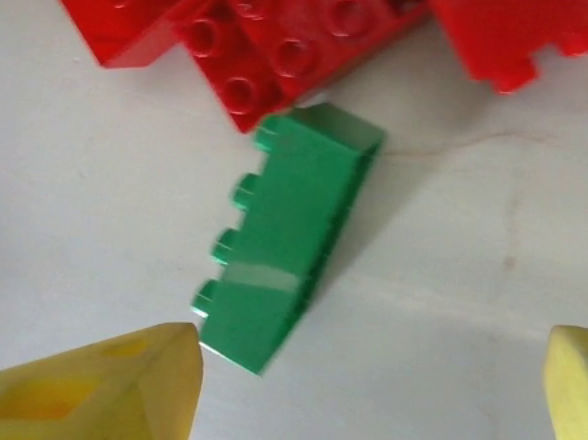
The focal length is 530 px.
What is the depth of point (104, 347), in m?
0.080
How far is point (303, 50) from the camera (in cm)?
11.9
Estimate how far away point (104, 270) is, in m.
0.172
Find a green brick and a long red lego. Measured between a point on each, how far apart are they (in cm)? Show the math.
Green brick: pixel (320, 148), depth ≈ 11.3 cm
Long red lego: pixel (287, 22), depth ≈ 12.0 cm
Offset in the image plane ≈ 3.0 cm
Depth offset = 12.0 - 11.3 = 0.7 cm
Total distance = √(offset in the image plane² + depth offset²) = √(3.0² + 0.7²) = 3.1 cm
